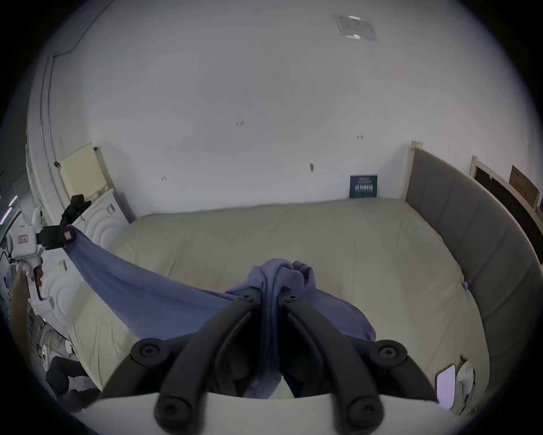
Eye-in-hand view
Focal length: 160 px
- Less than 50 centimetres from the camera: is that where the point at (149, 157) is?
A) Yes
B) No
- B
- Okay, how far behind the point at (355, 251) does the point at (383, 130) sit?
A) 6.2 centimetres
B) 10.3 centimetres
- B
- For this image, determine the depth of the point at (344, 217).
A) 141.0 centimetres
B) 71.5 centimetres
C) 198.2 centimetres
D) 100.4 centimetres
- B
